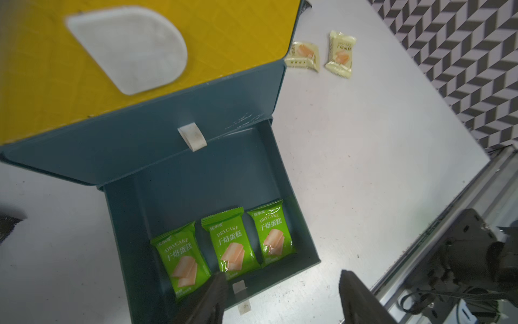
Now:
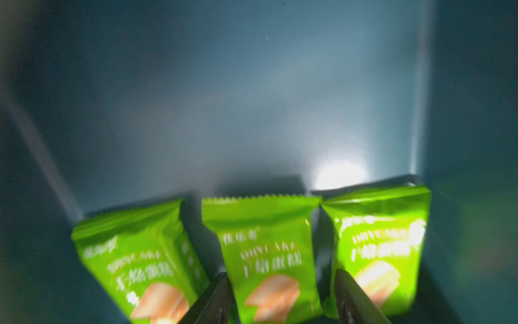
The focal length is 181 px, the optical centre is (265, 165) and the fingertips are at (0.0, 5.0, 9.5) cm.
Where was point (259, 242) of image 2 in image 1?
[223, 228]
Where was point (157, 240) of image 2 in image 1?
[186, 233]
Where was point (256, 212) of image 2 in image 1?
[221, 218]
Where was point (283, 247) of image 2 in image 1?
[233, 229]
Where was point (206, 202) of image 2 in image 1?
[203, 219]
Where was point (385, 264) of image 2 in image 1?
[276, 229]
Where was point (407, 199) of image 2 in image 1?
[276, 204]
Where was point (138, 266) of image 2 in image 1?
[177, 248]
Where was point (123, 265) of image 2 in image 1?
[171, 248]
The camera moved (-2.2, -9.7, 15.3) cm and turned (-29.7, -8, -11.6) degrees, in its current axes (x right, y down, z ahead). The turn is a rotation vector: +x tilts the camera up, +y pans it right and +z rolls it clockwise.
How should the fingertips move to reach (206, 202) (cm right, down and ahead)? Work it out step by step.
Same point in image 1: (203, 219)
Lens distortion: small, but non-square pixels can throw off triangulation
Depth ≈ 8.4 cm
Right of the camera = (x − centre x) × depth ÷ focal length = (206 − 265) × 8.4 ÷ 181 = -2.7 cm
Down from the camera = (y − centre y) × depth ÷ focal length = (202 − 165) × 8.4 ÷ 181 = 1.7 cm
Offset = (right, down, depth) − fingertips = (-2.7, 1.7, 8.4) − (0.0, 5.0, 9.5) = (-2.7, -3.3, -1.1) cm
Between the fingers? no
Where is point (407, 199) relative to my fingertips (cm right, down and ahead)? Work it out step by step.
Same point in image 1: (276, 204)
Lens distortion: small
Corrected for the turn = (276, 204) rotated by (29.7, 8, 11.6) degrees = (304, 112)
Disparity in x = 304 − 407 = -103 px
Pixels from centre = 304 − 265 = 39 px
Depth = (focal length × move right − pixels from centre × move ahead) ÷ disparity = (181 × (-2.2) − 39 × 15.3) ÷ (-103) = (-398.2 − 596.7) ÷ (-103) = -994.9 ÷ (-103) = 9.7 cm
Right of the camera = (x − centre x) × depth ÷ focal length = (407 − 265) × 9.7 ÷ 181 = 7.6 cm
Down from the camera = (y − centre y) × depth ÷ focal length = (199 − 165) × 9.7 ÷ 181 = 1.8 cm
Offset = (right, down, depth) − fingertips = (7.6, 1.8, 9.7) − (0.0, 5.0, 9.5) = (7.6, -3.2, 0.2) cm
Between the fingers? no
